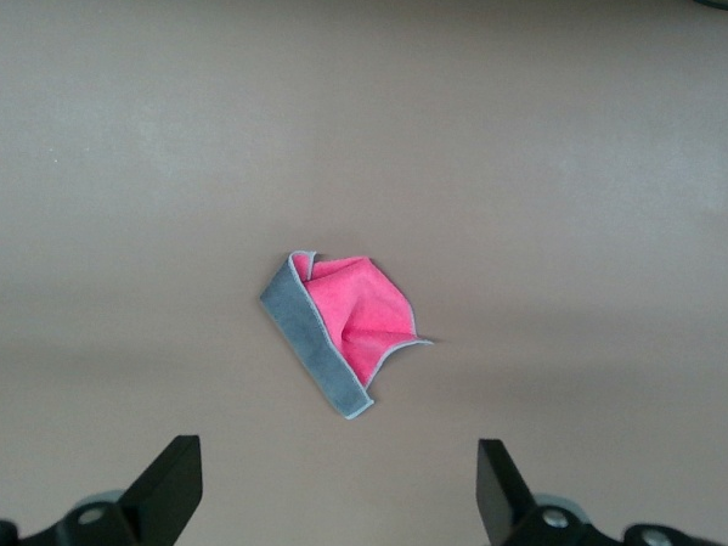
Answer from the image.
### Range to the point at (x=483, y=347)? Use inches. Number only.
22.8

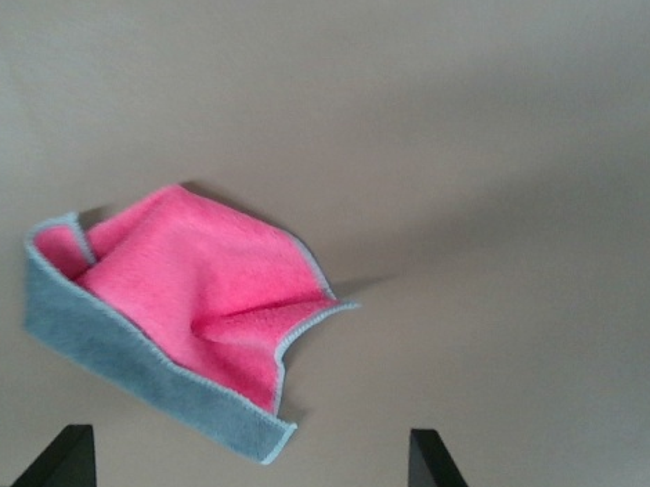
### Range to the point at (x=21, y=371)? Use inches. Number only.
13.6

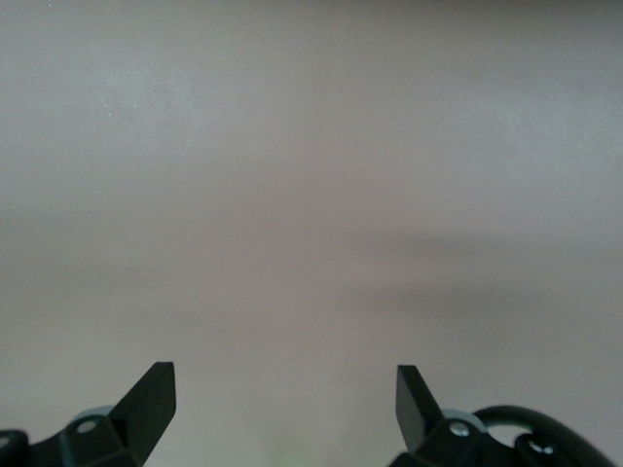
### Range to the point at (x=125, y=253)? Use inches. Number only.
23.5

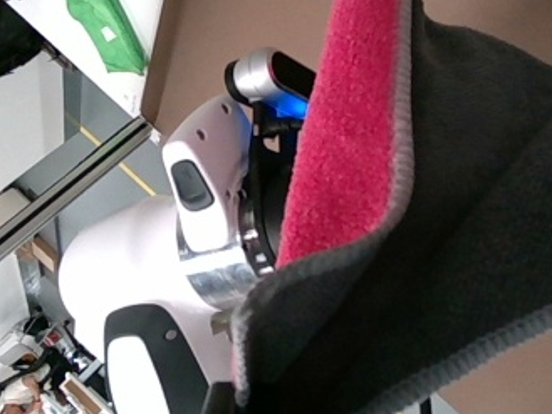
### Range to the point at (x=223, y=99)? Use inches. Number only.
13.6

